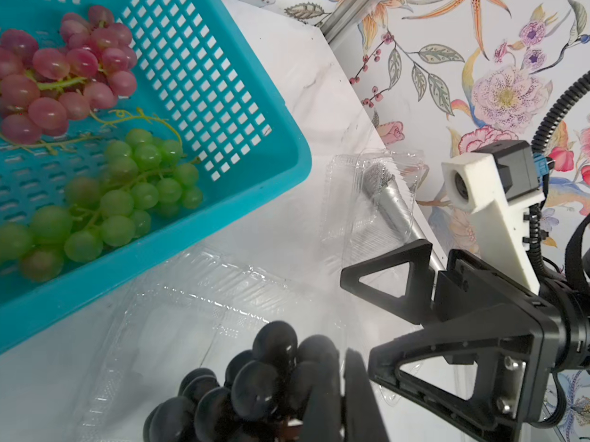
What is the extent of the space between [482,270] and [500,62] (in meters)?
0.48

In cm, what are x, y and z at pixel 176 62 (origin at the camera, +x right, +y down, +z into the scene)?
(-10.5, -13.6, 29.7)

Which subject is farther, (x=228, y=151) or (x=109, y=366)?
(x=228, y=151)

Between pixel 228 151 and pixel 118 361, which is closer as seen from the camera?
pixel 118 361

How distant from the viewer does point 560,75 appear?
448mm

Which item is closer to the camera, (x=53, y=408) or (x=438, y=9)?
(x=53, y=408)

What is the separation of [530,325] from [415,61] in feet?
1.92

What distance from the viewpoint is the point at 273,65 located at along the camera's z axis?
473mm

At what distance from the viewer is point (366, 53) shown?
0.65 meters

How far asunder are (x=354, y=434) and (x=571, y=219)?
0.64 metres

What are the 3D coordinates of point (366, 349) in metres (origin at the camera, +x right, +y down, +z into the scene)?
(0.084, 0.136, 0.365)

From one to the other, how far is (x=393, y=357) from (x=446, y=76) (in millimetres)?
568

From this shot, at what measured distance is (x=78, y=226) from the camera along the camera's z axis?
22.0cm

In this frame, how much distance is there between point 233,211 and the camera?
19.5 centimetres

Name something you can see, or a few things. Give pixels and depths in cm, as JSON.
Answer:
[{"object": "red grapes", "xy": [47, 68], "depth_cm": 23.0}, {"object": "mic", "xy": [391, 211], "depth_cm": 48.5}]

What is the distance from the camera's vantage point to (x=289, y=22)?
558mm

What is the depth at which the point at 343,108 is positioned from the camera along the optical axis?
0.56 metres

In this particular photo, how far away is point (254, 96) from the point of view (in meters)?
0.27
